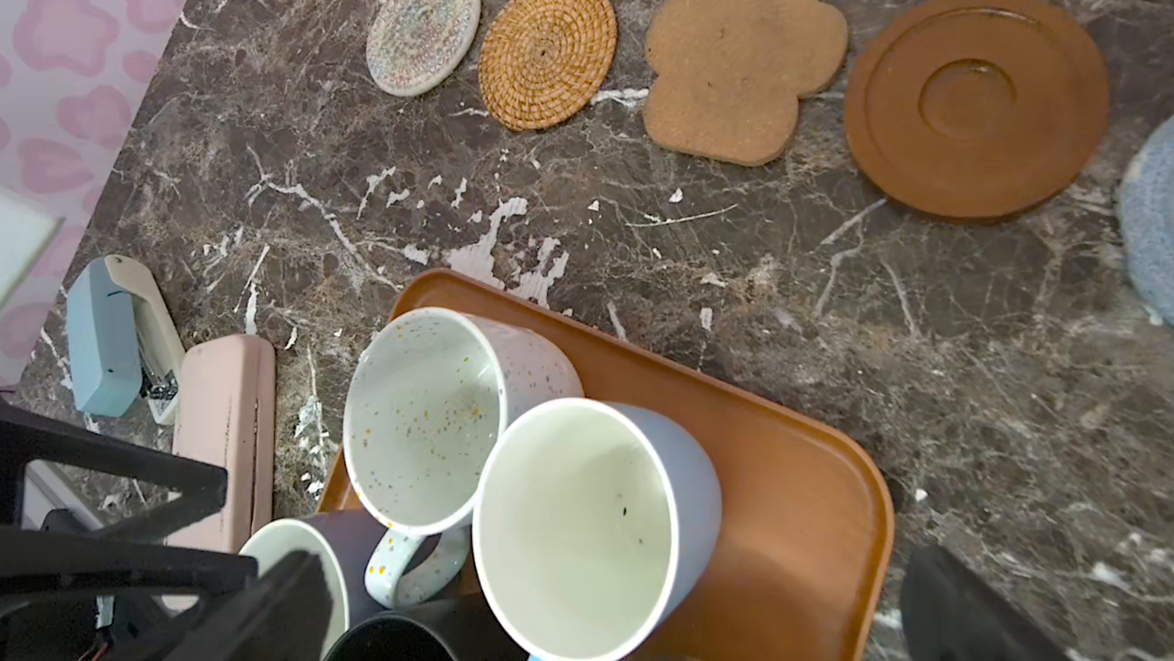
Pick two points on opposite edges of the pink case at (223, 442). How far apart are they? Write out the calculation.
Physical size ≈ 7.1 cm
Edge pixels: (174, 440), (273, 445)
Size in the image = √((273 − 174)² + (445 − 440)²) = 99 px
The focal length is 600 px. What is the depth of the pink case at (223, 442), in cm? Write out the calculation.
Distance from the camera = focal length × physical size / size in the image = 600 × 7.1 / 99 = 43.0 cm
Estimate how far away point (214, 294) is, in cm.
49.1
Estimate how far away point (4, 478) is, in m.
0.196
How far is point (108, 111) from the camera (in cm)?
64.8
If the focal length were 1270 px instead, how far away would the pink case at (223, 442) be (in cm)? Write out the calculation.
Distance from the camera = focal length × physical size / size in the image = 1270 × 7.1 / 99 = 91.1 cm
